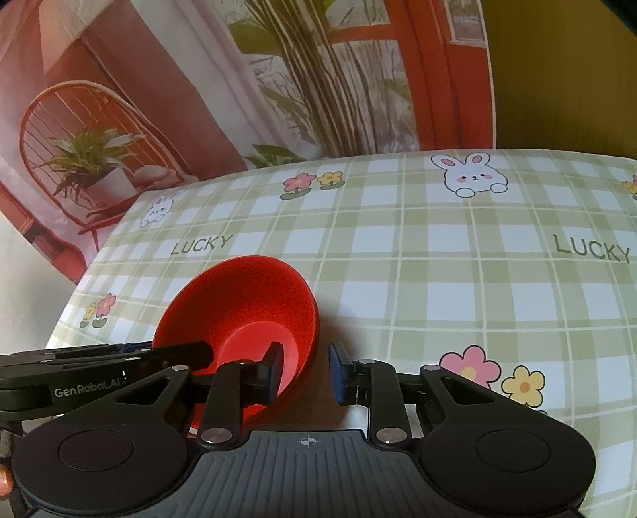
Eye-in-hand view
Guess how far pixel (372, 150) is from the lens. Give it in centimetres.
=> About 39.4 cm.
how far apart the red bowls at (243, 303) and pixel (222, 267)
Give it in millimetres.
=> About 28 mm.
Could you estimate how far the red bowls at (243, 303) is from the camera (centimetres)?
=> About 20.3 cm.
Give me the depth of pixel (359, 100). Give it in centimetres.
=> About 33.2 cm.
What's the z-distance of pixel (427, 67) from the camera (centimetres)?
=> About 26.1 cm.
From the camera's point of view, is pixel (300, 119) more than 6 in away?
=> Yes.
